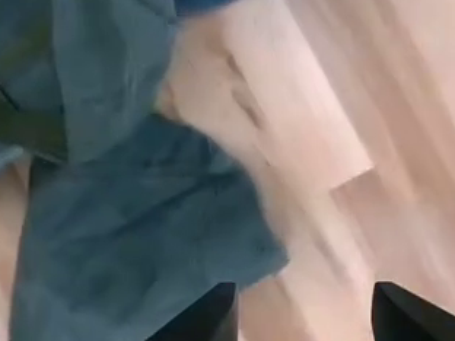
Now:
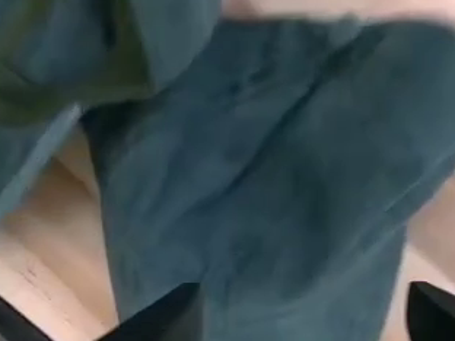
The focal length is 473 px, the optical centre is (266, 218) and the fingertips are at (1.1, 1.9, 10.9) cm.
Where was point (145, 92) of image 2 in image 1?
[63, 164]
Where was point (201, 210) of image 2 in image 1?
[89, 241]
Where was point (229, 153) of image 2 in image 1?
[124, 208]
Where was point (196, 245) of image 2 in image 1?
[73, 265]
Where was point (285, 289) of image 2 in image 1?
[114, 317]
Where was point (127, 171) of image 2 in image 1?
[46, 196]
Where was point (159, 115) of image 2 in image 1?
[82, 167]
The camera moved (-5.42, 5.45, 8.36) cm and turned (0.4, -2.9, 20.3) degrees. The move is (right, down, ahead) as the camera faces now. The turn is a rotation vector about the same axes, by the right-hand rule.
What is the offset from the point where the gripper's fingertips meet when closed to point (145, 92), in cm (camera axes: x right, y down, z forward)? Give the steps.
Same point in image 1: (63, 164)
Lens distortion: small
Without the rotation = (63, 164) rotated by (-0.4, 2.9, -20.3) degrees = (85, 236)
Shift in y = 236 - 92 = 144 px
Pixels from centre = 236 - 218 = 18 px
Depth = (focal length × move down - pixels from centre × move ahead) / shift = (473 × 5.45 - 18 × 8.36) / 144 = (2577.85 - 150.48) / 144 = 2427.37 / 144 = 16.9 cm
Right of the camera = (x - centre x) × depth / focal length = (145 - 266) × 16.9 / 473 = -4.3 cm
Down from the camera = (y - centre y) × depth / focal length = (92 - 218) × 16.9 / 473 = -4.5 cm
Offset = (right, down, depth) - fingertips = (-4.3, -4.5, 16.9) - (1.1, 1.9, 10.9) = (-5.4, -6.4, 6.0) cm
Is that point where the fingertips would close? no
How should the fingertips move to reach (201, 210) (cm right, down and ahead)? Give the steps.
Same point in image 1: (89, 241)
Lens distortion: small
Without the rotation = (89, 241) rotated by (-0.4, 2.9, -20.3) degrees = (134, 299)
Shift in y = 299 - 210 = 89 px
Pixels from centre = 299 - 218 = 81 px
Depth = (focal length × move down - pixels from centre × move ahead) / shift = (473 × 5.45 - 81 × 8.36) / 89 = (2577.85 - 677.16) / 89 = 1900.69 / 89 = 21.4 cm
Right of the camera = (x - centre x) × depth / focal length = (201 - 266) × 21.4 / 473 = -2.9 cm
Down from the camera = (y - centre y) × depth / focal length = (210 - 218) × 21.4 / 473 = -0.4 cm
Offset = (right, down, depth) - fingertips = (-2.9, -0.4, 21.4) - (1.1, 1.9, 10.9) = (-4.0, -2.3, 10.5) cm
Is that point where the fingertips would close? no
